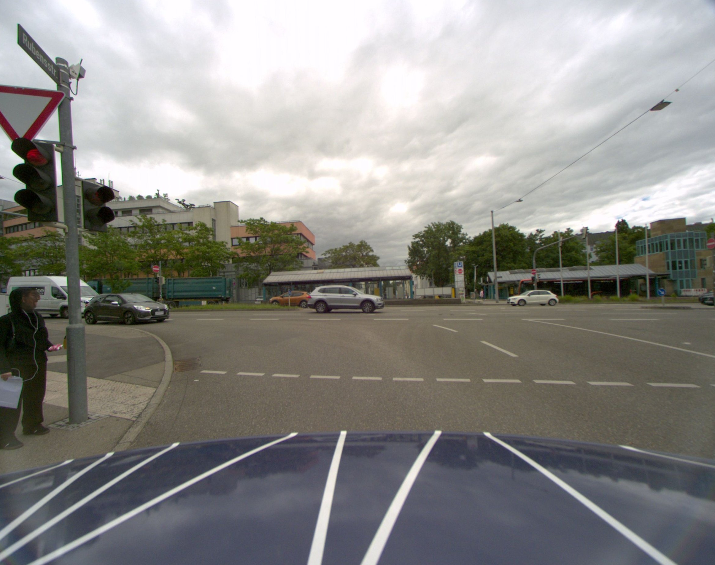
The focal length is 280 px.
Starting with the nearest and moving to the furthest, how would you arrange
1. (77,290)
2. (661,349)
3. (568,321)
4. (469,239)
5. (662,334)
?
(661,349) → (662,334) → (568,321) → (77,290) → (469,239)

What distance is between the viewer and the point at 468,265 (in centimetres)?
6686

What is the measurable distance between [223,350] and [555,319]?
1257 cm

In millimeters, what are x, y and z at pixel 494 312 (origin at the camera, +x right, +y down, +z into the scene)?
(7450, 1647, 15577)

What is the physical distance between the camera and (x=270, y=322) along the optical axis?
13.0 m

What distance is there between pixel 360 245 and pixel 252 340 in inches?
1437

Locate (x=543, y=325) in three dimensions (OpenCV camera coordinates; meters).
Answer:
(6.28, 1.47, 9.76)

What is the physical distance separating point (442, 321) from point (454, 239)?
66200 mm

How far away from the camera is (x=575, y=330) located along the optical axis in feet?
28.3

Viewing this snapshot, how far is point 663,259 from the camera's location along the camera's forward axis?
136ft

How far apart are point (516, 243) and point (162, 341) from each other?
2591 inches

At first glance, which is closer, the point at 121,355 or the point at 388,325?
the point at 121,355

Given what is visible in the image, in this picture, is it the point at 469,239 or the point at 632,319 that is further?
the point at 469,239

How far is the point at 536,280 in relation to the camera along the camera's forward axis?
30852 mm

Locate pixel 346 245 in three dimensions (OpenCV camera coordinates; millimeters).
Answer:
(-1760, -5769, 43354)

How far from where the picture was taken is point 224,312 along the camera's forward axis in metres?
19.7

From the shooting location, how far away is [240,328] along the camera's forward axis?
35.7 feet

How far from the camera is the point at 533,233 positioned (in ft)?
203

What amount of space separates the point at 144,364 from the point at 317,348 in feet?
12.8

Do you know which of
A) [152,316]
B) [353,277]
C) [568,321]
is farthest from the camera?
[353,277]

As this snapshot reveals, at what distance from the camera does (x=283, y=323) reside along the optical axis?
12328 mm

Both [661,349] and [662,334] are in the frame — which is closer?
[661,349]

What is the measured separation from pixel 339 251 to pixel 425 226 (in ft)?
147
